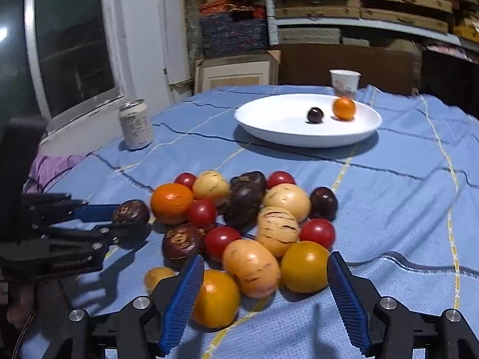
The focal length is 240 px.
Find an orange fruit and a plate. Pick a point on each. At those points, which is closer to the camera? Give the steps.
Orange fruit: at (171, 199), depth ~ 21.4 cm
Plate: at (276, 119), depth ~ 44.4 cm
Compare the depths: 21.4 < 44.4
Closer: orange fruit
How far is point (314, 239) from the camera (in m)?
0.176
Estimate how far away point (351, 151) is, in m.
0.333
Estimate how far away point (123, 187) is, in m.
0.299
